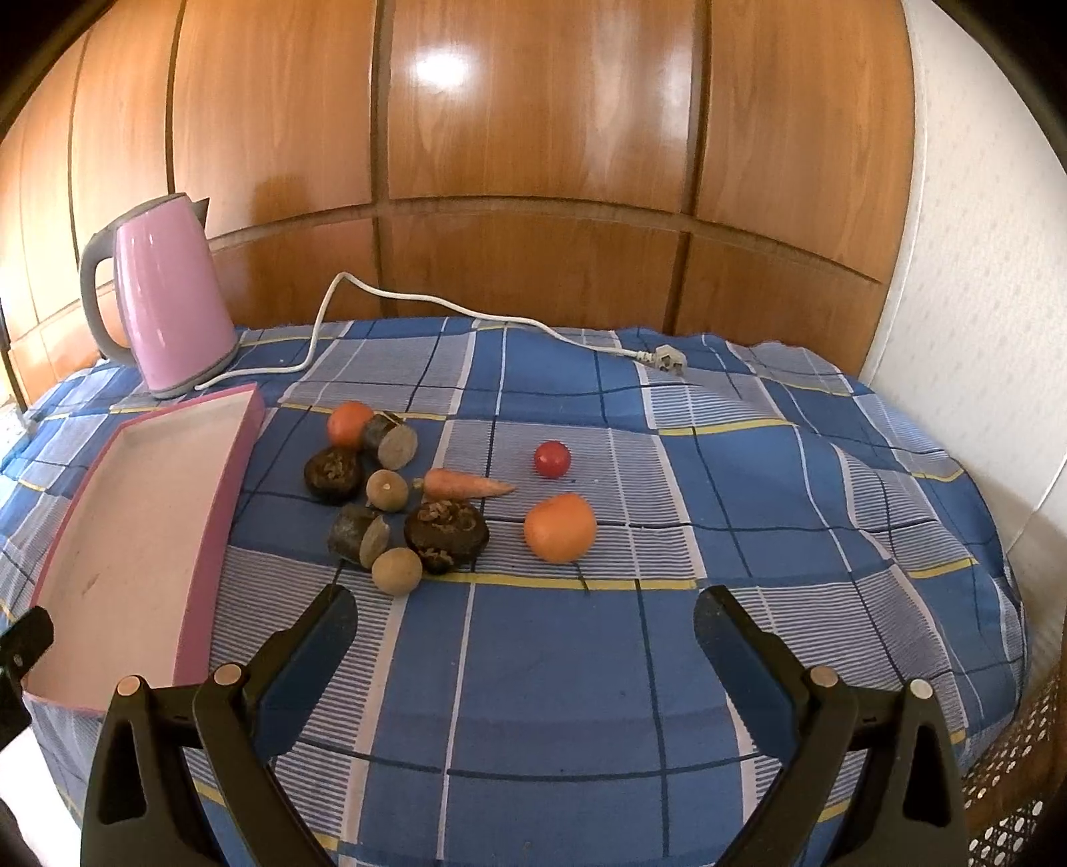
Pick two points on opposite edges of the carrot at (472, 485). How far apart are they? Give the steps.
Actual size ~ 6.3 cm
Endpoints: (420, 483), (515, 488)
Size in the image = sqrt((515 - 420)**2 + (488 - 483)**2) = 95 px
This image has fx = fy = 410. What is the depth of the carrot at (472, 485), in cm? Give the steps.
Distance from the camera = focal length * actual size / size in the image = 410 * 6.3 / 95 = 27.2 cm
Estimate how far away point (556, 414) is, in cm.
34.6
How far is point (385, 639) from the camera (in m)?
0.183
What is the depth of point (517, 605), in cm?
20.6
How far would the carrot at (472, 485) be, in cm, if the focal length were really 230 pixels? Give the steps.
Distance from the camera = focal length * actual size / size in the image = 230 * 6.3 / 95 = 15.3 cm
